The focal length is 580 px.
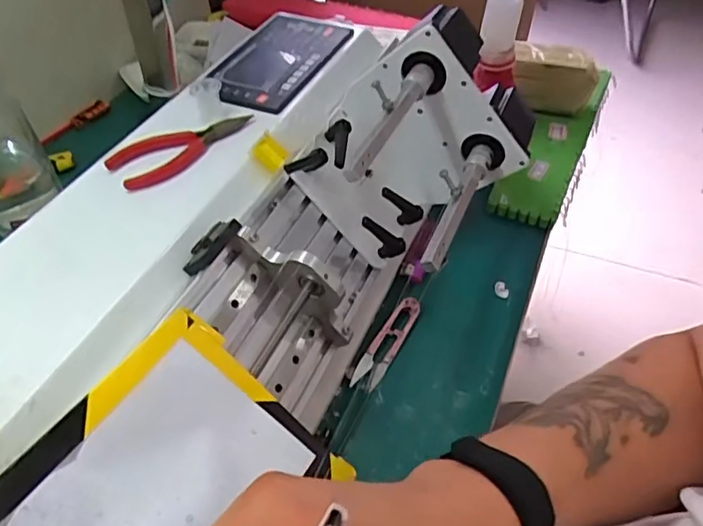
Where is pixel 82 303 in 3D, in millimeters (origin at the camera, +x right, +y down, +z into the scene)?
(-173, 26, 370)

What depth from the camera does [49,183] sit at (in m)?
0.59

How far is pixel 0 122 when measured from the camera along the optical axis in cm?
54.1

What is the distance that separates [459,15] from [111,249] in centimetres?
32.2

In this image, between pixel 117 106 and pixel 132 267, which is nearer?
pixel 132 267

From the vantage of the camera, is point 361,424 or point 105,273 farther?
point 361,424

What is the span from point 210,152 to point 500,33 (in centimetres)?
37.6

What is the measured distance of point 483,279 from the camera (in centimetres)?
55.8

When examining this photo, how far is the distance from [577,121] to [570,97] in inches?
1.25

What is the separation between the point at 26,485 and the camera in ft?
0.90

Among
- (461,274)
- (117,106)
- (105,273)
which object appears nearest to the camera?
(105,273)

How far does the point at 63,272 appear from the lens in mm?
383

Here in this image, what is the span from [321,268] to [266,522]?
0.21 meters

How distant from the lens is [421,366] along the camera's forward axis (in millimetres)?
487

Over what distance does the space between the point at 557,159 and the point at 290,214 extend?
0.37m

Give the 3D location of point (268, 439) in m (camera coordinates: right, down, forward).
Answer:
(-0.048, 0.103, 0.334)

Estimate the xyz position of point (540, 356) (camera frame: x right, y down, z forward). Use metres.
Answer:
(0.450, 0.224, 1.375)

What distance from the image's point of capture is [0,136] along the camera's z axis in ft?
1.80

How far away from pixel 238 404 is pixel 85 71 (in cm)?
60.2

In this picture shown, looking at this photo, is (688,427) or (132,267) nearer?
(688,427)

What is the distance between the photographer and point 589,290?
5.239 feet

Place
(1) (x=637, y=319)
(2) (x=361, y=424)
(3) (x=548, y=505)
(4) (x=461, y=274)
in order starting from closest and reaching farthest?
(3) (x=548, y=505) < (2) (x=361, y=424) < (4) (x=461, y=274) < (1) (x=637, y=319)

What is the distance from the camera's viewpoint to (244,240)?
0.40 metres
